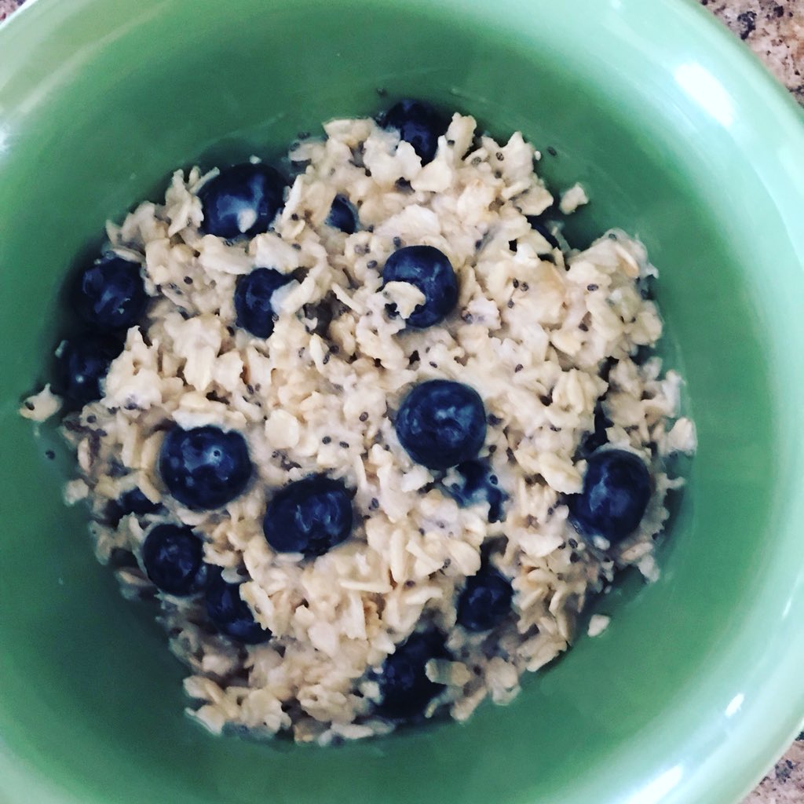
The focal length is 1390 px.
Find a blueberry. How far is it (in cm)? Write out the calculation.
Position in the image: (611, 495)
Endpoints: (593, 535), (631, 453)
Apparent size = sqrt((631 - 593)^2 + (535 - 453)^2) = 90 px
Actual size: about 1.4 cm
Distance = focal length * actual size / apparent size = 1390 * 1.4 / 90 = 21.6 cm
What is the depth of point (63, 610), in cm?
21.9
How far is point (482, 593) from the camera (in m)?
0.218
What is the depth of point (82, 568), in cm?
22.6
